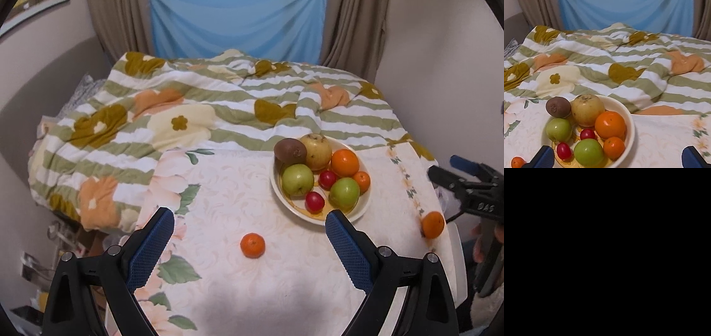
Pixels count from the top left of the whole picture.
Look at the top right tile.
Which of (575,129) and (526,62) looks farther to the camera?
(526,62)

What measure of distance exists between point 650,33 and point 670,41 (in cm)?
23.5

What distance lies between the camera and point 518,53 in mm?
1060

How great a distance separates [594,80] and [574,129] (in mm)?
459

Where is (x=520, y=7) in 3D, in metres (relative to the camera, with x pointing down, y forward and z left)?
(-0.906, 1.356, 0.983)

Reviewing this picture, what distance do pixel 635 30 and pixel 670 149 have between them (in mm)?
1092

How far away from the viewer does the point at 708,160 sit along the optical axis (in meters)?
0.214

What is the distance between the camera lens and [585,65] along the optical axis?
85.3cm

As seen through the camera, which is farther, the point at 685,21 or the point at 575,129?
the point at 685,21

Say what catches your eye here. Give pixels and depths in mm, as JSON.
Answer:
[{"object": "bowl", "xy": [632, 133], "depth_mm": 261}]

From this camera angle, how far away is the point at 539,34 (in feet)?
3.578

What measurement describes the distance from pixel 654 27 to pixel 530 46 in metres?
1.113

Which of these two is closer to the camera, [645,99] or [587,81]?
[645,99]

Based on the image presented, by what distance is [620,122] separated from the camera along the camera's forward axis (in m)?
0.272

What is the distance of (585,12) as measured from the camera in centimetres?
146.2

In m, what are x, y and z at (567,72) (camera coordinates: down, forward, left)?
(-0.063, 0.802, 0.215)

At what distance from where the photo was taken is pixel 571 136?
31.1cm

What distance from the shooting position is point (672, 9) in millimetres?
1181
